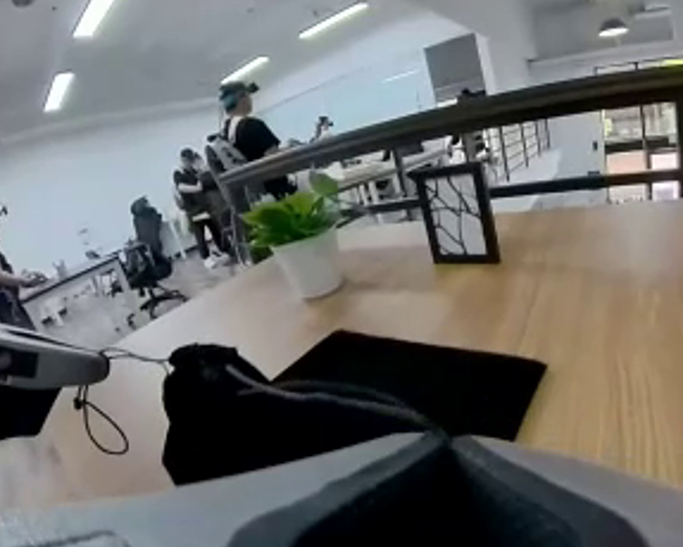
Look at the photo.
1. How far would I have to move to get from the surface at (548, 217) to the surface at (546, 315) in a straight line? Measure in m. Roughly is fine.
0.36m
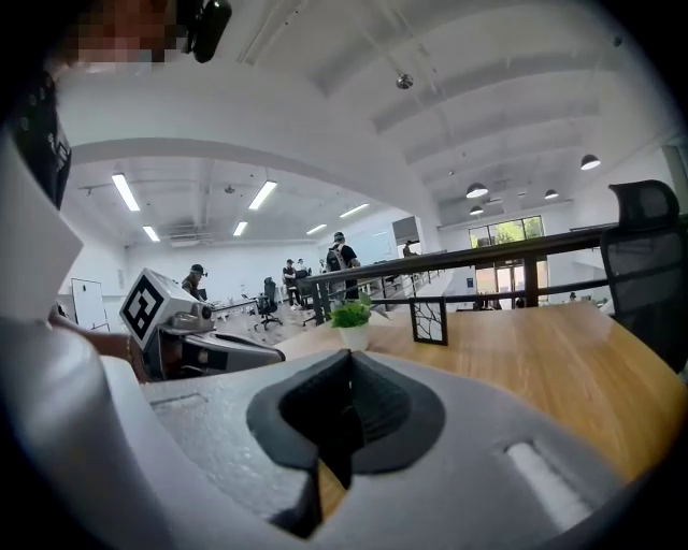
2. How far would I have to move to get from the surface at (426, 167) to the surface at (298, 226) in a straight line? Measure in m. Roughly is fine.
4.49m
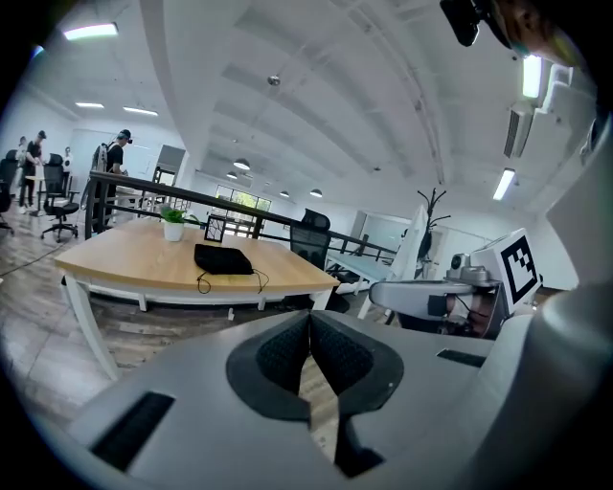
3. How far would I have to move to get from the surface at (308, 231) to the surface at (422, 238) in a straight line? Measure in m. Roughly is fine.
1.05m
